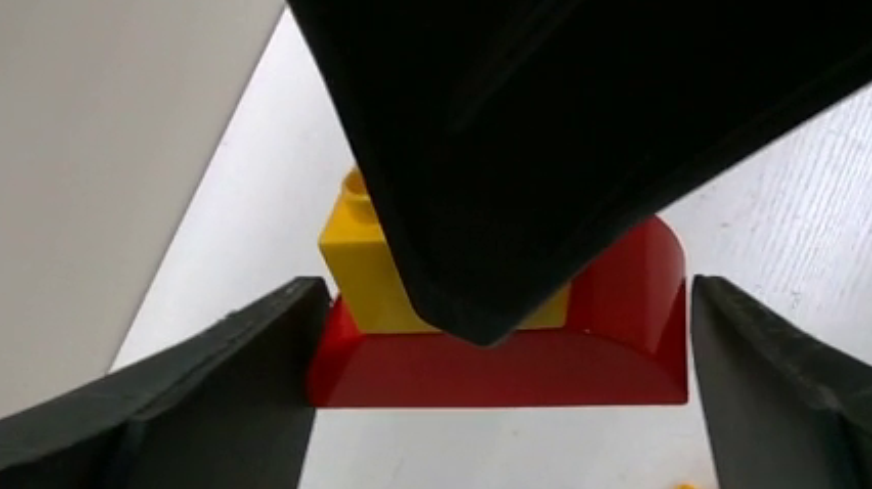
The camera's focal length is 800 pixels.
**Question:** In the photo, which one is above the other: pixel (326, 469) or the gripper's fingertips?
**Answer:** The gripper's fingertips

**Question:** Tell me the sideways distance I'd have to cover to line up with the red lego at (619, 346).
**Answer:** 1.8 centimetres right

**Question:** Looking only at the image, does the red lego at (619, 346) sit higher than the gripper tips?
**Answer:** No

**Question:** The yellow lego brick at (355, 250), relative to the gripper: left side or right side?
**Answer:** Left

